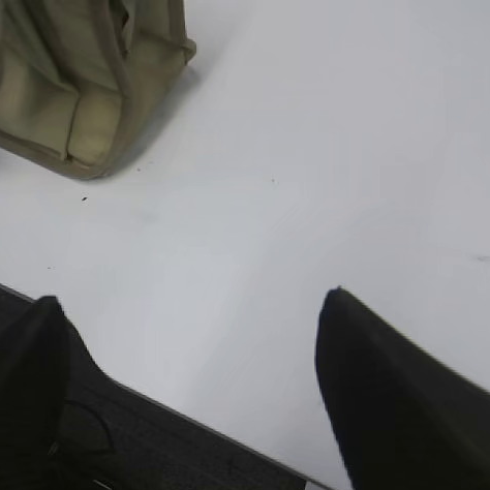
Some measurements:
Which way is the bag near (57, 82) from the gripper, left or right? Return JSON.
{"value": "left"}
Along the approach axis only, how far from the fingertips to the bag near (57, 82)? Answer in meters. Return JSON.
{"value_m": 0.248}
